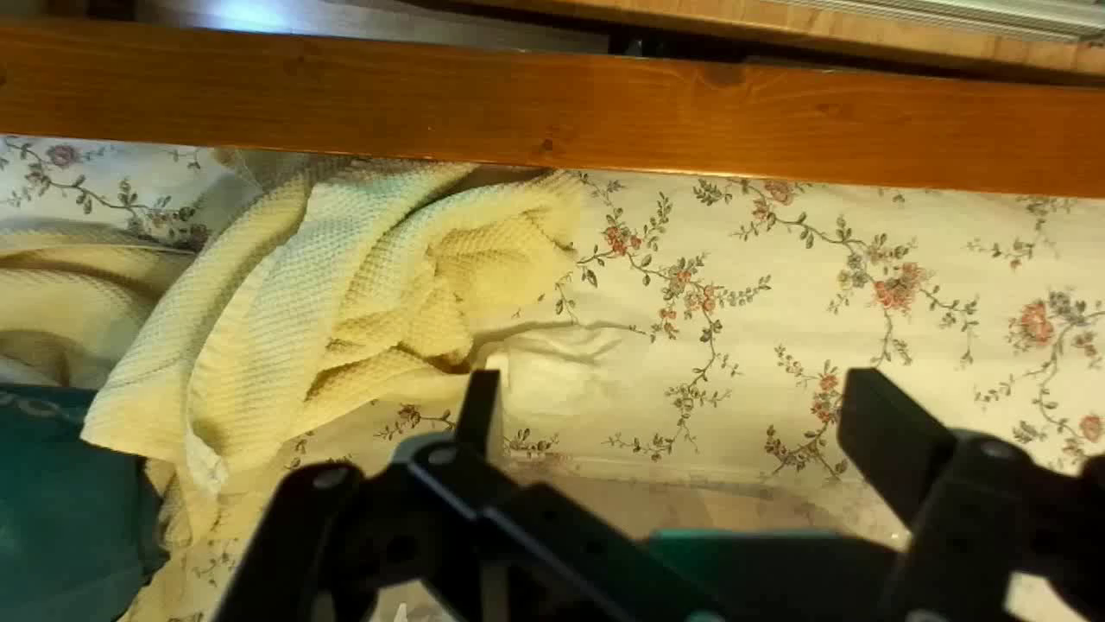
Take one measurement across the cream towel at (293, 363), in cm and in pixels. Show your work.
Real span ≈ 31.3 cm
Endpoints: (182, 487), (471, 165)
Span in the image = √((471 − 182)² + (487 − 165)²) = 433 px
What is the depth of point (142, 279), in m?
0.494
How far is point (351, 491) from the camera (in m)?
0.105
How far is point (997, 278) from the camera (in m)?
0.520
